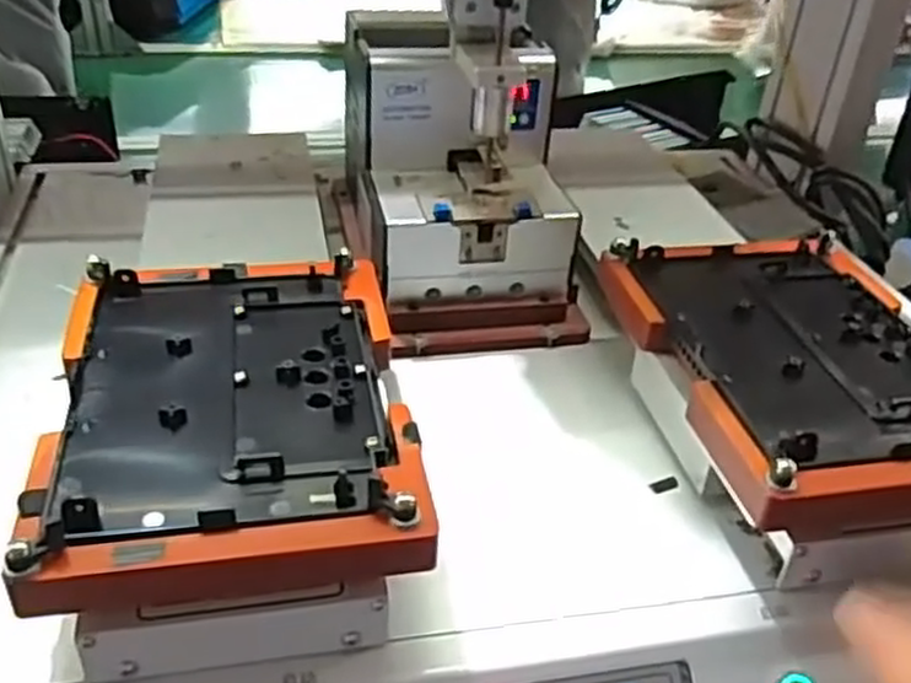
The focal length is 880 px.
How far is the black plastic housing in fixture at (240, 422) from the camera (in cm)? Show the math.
Endpoints: (64, 426), (388, 426)
Physical size ~ 15.2 cm
Size in pixels = 388 - 64 = 324 px
Distance from the camera = focal length * physical size / size in pixels = 880 * 15.2 / 324 = 41.3 cm
